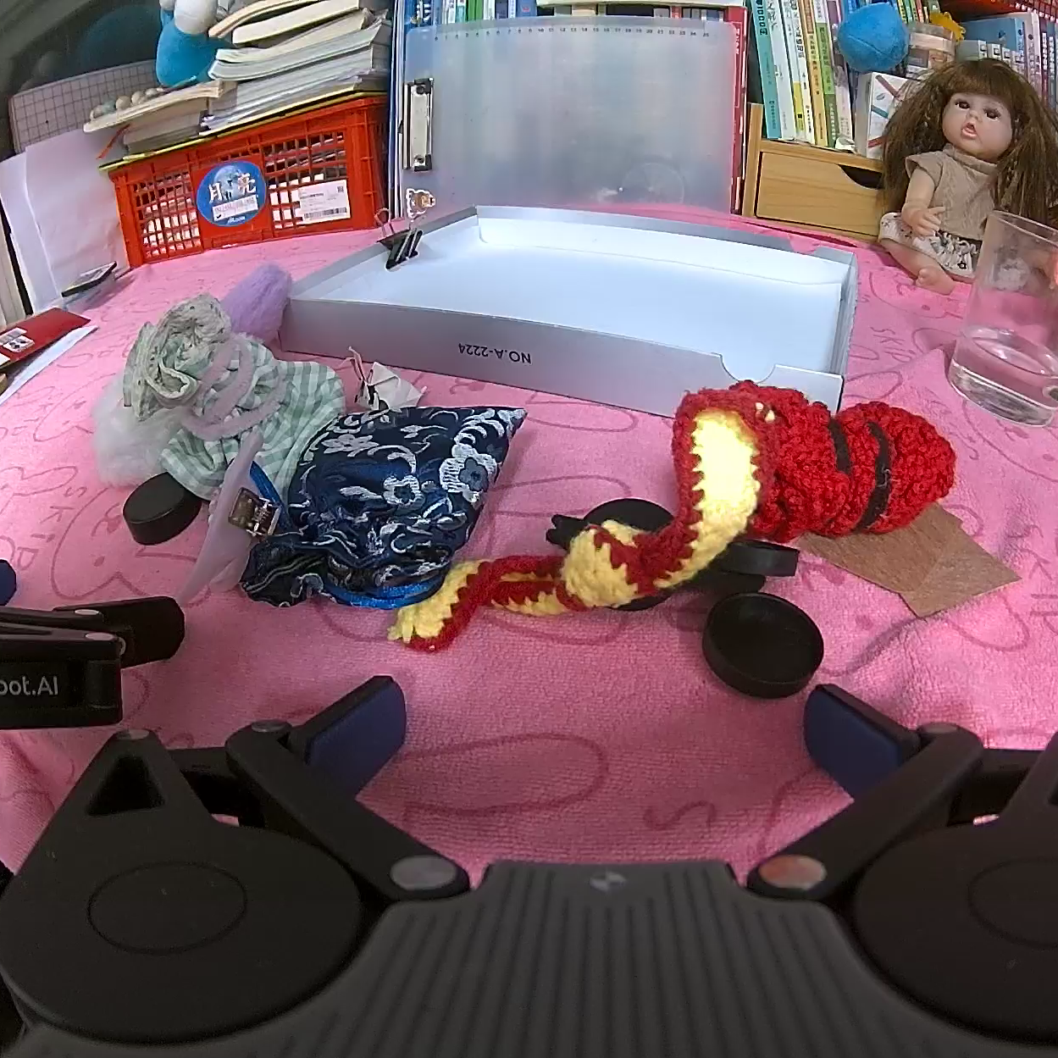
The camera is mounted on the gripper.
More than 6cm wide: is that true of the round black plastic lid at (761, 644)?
No
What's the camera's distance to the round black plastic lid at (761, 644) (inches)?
Around 6.5in
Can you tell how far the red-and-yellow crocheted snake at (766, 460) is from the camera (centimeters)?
Around 15.3cm
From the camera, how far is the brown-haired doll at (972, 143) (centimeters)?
Around 40.5cm
